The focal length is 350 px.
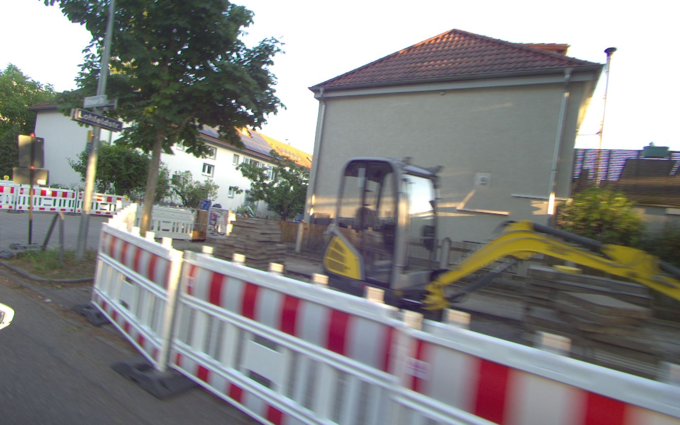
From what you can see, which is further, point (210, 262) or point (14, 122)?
point (14, 122)

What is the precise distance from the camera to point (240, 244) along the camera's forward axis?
7001 millimetres

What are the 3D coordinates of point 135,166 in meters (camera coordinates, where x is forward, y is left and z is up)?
(17.29, 10.20, 2.66)

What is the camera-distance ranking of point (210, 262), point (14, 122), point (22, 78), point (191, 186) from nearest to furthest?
point (210, 262) < point (191, 186) < point (14, 122) < point (22, 78)

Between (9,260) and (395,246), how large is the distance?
6.84m

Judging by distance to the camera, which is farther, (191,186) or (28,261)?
(191,186)

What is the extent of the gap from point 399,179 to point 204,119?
644cm

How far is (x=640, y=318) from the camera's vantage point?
3.22 m

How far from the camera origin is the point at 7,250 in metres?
7.28

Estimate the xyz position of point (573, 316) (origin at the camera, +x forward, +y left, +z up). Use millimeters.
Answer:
(3379, -2240, -879)

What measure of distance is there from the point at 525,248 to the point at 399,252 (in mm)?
1437

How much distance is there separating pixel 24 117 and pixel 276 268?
94.9ft

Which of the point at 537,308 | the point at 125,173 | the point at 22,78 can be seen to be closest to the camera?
the point at 537,308

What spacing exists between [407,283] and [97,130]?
20.6 ft

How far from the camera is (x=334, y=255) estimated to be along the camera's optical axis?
16.7ft

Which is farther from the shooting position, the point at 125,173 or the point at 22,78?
the point at 22,78

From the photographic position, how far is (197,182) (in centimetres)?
2609

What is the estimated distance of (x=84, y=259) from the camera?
6.56 metres

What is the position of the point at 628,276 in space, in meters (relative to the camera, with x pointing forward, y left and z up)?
(3.63, -2.98, -0.55)

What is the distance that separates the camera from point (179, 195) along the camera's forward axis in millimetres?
22034

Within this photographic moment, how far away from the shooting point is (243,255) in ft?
22.8

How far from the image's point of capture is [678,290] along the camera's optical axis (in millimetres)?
3442

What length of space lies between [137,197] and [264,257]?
16385mm
